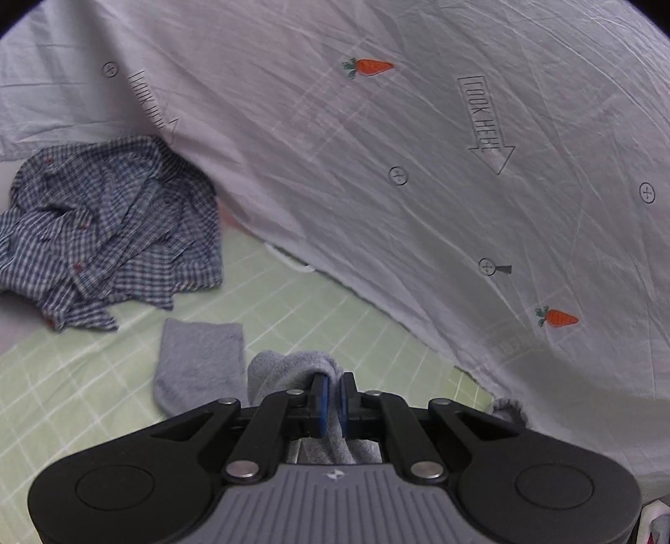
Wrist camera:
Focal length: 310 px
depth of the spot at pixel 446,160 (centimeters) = 38.9
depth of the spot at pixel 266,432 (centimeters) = 7.6
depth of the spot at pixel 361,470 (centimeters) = 6.1
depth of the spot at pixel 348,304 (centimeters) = 49.0
